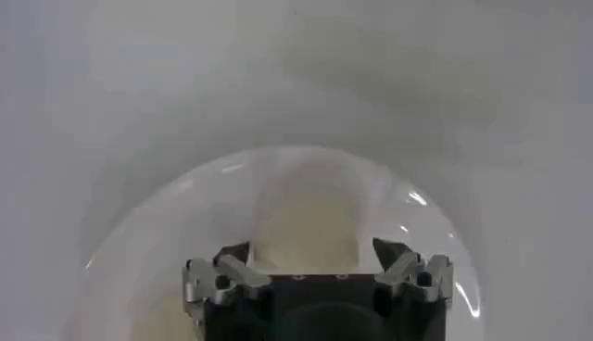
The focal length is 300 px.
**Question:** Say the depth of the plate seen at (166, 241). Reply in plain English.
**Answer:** The plate seen at (166, 241) appears at a camera distance of 20.9 centimeters.

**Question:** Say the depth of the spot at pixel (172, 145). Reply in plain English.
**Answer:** The spot at pixel (172, 145) appears at a camera distance of 21.8 centimeters.

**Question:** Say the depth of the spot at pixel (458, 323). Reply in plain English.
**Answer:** The spot at pixel (458, 323) appears at a camera distance of 24.7 centimeters.

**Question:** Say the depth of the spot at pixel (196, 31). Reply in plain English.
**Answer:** The spot at pixel (196, 31) appears at a camera distance of 21.8 centimeters.

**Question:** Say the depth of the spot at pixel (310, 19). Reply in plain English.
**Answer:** The spot at pixel (310, 19) appears at a camera distance of 23.1 centimeters.

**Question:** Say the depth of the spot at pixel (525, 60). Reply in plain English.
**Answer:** The spot at pixel (525, 60) appears at a camera distance of 26.4 centimeters.

